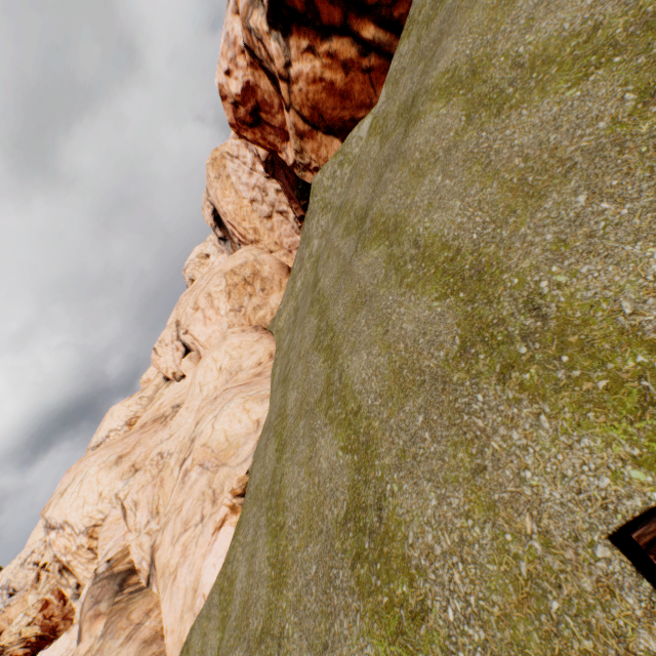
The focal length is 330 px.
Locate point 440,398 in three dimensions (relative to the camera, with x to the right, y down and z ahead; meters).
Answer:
(1.41, 0.88, 4.12)

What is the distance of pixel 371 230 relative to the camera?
28.0 ft

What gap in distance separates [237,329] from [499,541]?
84.7 ft

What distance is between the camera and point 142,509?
53.8ft

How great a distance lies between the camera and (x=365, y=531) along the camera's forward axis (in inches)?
171

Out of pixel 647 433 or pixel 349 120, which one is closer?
pixel 647 433

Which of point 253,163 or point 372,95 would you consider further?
point 253,163

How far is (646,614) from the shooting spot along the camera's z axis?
6.70 feet

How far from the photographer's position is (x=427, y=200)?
629 cm

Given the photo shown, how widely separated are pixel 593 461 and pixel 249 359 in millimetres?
21242

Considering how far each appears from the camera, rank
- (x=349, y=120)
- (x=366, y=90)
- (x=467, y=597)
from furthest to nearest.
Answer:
(x=349, y=120) > (x=366, y=90) > (x=467, y=597)

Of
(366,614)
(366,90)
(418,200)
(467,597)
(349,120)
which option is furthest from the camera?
(349,120)

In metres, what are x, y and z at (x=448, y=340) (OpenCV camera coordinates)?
(1.63, 0.17, 4.43)

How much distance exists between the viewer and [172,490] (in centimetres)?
1550

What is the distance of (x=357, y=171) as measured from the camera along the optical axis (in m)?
13.2

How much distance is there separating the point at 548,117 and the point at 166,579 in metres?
17.1

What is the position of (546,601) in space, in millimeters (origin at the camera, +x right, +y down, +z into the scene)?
(1605, 2004, 2406)

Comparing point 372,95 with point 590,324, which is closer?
point 590,324

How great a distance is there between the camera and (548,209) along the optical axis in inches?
150

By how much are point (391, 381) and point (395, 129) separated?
8.39 meters

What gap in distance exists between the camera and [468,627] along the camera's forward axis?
2738 millimetres

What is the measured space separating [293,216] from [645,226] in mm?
61057

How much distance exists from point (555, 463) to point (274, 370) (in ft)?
58.1
